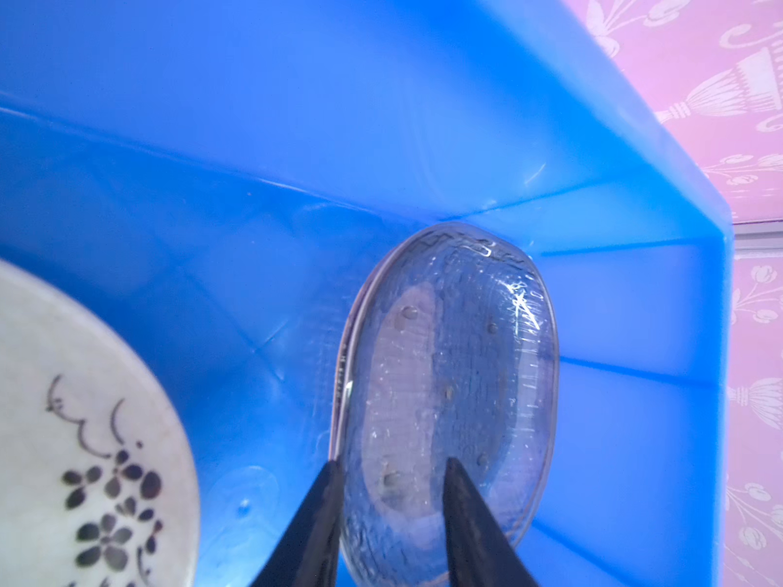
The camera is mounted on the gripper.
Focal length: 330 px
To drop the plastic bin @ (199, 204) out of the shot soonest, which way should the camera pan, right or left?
right
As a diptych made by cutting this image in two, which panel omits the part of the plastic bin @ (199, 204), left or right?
right
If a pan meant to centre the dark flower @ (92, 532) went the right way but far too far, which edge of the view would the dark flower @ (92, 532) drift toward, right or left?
right
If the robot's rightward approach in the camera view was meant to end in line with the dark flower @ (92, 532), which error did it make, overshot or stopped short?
overshot
